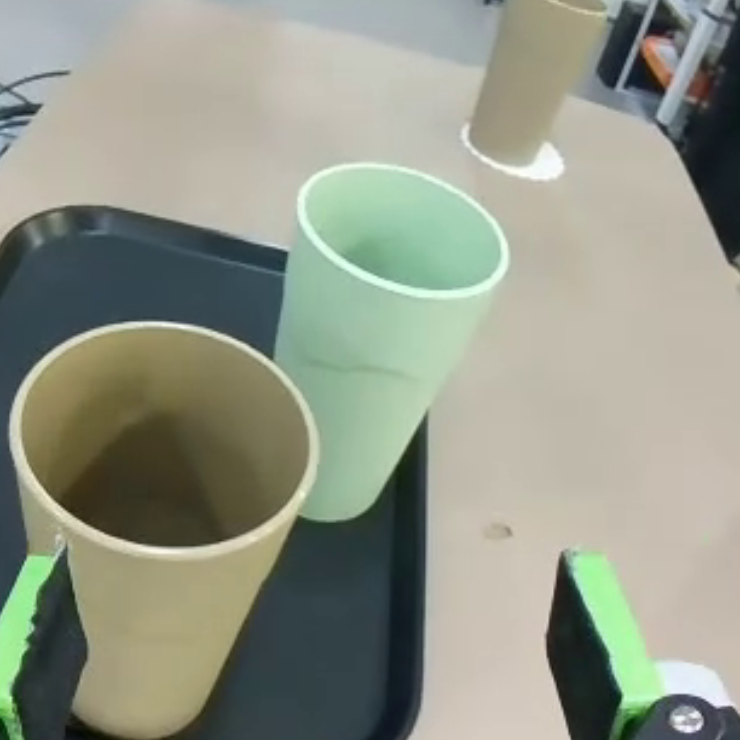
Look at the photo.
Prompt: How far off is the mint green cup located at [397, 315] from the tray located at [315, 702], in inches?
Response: 6.6

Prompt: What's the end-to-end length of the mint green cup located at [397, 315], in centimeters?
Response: 16.9

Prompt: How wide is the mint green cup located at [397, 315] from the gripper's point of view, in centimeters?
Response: 7.3

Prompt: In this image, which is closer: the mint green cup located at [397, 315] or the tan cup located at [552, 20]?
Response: mint green cup

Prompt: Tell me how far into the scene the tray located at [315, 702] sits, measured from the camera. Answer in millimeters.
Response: 350

